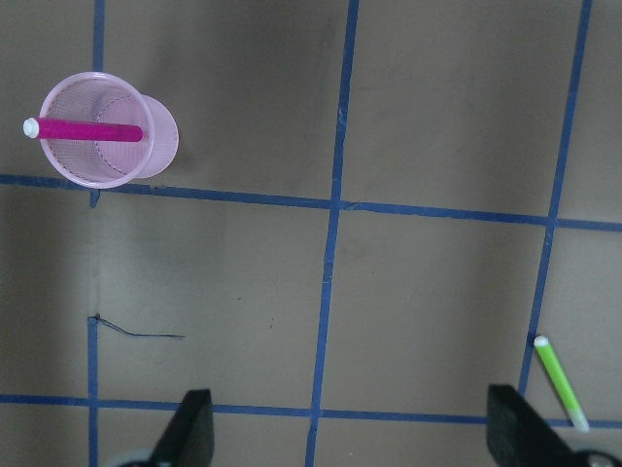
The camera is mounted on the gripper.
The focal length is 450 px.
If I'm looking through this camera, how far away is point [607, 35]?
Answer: 46.0 cm
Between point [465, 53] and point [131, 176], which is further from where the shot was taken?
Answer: Point [465, 53]
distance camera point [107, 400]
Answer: 49.4 cm
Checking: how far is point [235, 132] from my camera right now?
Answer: 45.4 cm
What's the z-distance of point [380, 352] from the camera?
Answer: 50.4 cm
